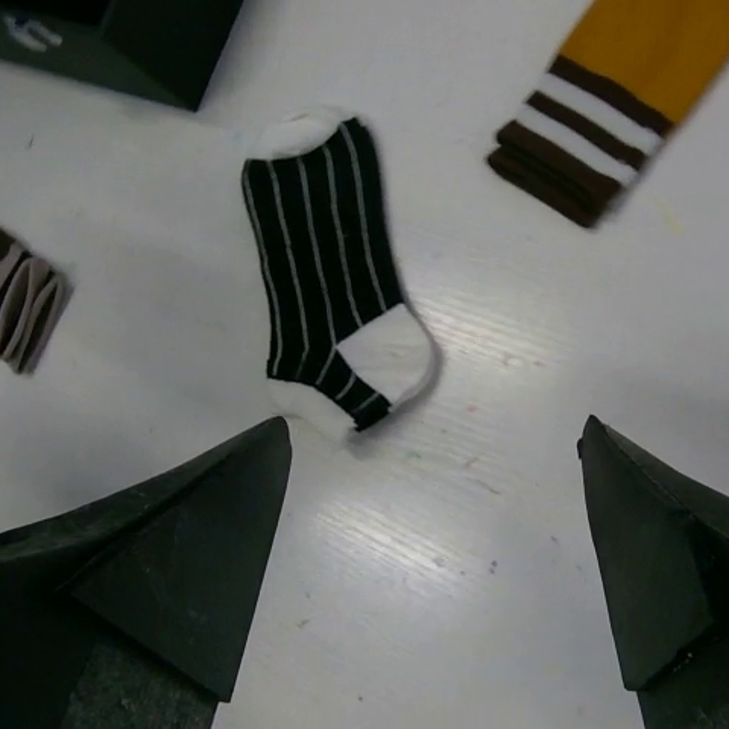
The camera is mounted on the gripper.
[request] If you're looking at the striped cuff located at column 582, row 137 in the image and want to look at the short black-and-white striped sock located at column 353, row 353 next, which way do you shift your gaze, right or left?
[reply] Left
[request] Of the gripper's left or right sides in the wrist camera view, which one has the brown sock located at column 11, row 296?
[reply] Left
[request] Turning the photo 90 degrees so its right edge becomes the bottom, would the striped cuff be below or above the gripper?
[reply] Below
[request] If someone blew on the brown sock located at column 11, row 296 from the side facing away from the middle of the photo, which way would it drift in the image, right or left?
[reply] Right
